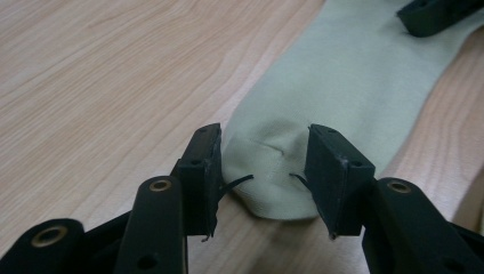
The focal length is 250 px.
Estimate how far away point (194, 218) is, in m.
0.075
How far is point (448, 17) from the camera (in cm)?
13.0
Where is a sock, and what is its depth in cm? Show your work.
Pixel: (349, 81)
Edges: (290, 48), (403, 141)
Span in the image = √((403 - 290)² + (141 - 48)²) = 146 px
Actual span ≈ 7.7 cm
Distance from the camera = focal length · actual span / span in the image = 250 · 7.7 / 146 = 13.2 cm
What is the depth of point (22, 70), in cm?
15.4
